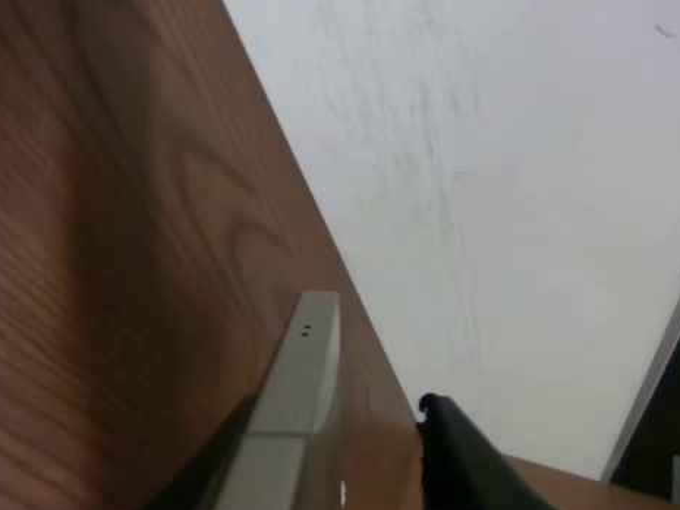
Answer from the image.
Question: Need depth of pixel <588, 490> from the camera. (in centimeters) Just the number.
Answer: 86.7

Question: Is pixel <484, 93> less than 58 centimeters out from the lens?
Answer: Yep.

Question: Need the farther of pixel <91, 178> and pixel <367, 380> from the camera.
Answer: pixel <367, 380>

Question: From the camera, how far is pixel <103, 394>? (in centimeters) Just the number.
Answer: 31.8

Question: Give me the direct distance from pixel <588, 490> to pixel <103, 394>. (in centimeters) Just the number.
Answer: 90.1

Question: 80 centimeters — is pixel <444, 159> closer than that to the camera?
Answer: Yep.

